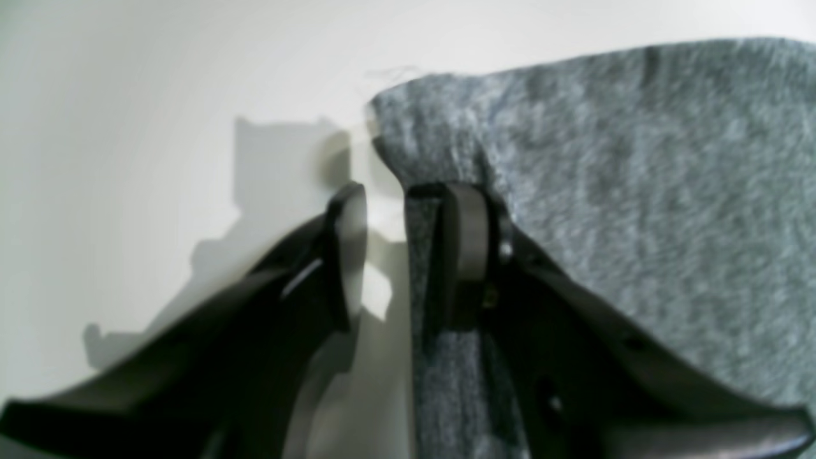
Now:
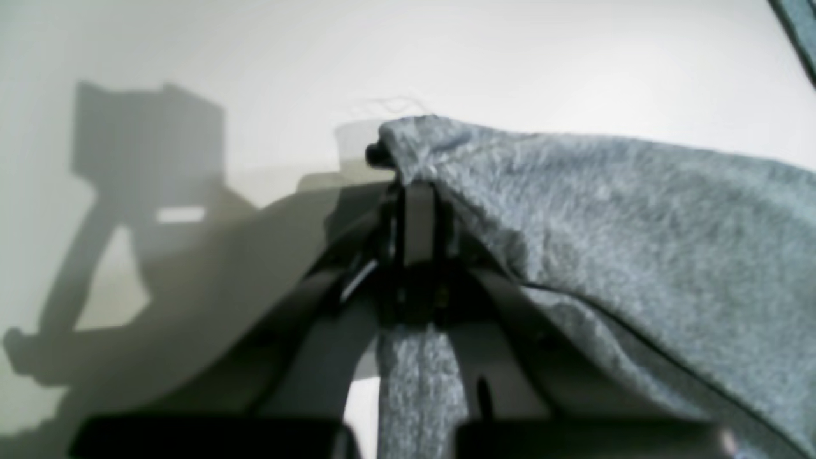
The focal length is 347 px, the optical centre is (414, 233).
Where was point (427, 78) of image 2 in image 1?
[372, 67]
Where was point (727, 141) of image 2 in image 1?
out of view
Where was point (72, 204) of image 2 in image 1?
[45, 328]
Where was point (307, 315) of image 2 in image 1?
on the gripper
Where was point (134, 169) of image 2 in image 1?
[86, 279]
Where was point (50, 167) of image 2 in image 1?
[23, 296]
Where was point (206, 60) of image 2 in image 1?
[126, 141]
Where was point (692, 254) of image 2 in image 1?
out of view
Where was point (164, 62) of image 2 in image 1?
[90, 158]
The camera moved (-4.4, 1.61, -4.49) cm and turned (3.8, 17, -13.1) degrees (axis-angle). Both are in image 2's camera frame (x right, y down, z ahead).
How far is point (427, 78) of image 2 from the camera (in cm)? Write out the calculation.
In image 1: (372, 67)
Lens distortion: small
Without the rotation = (372, 67) rotated by (-3.8, -17, 13.1) degrees = (304, 67)
Parallax in x = 304 - 427 = -123 px
Pixels from centre = 304 - 414 = -110 px
Depth = (focal length * move right - pixels from centre * move ahead) / parallax = (347 * (-4.4) - (-110) * (-4.49)) / (-123) = (-1526.8 - 493.9) / (-123) = -2020.7 / (-123) = 16.4 cm
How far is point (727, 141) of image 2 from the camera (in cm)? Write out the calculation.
In image 1: out of view, so can't triangulate
Depth ~ 20.9 cm
